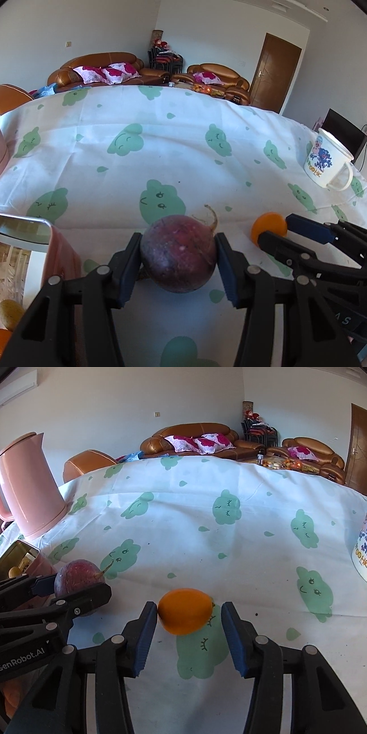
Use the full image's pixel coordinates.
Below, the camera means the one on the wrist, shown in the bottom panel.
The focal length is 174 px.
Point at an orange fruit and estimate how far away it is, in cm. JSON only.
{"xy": [185, 611], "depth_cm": 11.3}
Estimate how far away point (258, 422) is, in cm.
257.3
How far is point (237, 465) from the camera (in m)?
0.246
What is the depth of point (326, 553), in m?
0.173
